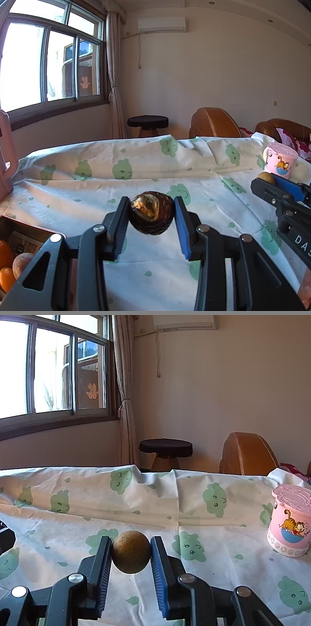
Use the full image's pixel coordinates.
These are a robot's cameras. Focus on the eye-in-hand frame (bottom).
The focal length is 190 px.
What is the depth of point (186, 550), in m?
0.240
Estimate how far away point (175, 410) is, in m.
2.182
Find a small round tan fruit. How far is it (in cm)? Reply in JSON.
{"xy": [130, 552], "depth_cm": 10.7}
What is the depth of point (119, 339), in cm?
169.6
